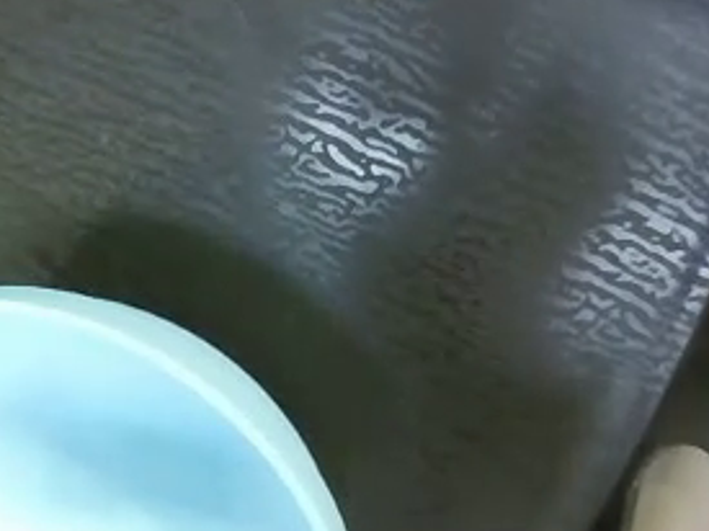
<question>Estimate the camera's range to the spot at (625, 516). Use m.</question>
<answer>0.186 m.</answer>
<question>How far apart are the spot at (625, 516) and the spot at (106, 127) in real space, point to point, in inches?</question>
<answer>5.2 in.</answer>
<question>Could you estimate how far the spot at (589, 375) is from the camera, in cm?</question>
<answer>18.1 cm.</answer>
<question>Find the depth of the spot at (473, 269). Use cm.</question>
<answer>17.9 cm.</answer>
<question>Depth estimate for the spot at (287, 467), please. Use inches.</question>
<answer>5.2 in.</answer>
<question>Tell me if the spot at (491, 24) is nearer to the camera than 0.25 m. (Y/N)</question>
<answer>Y.</answer>
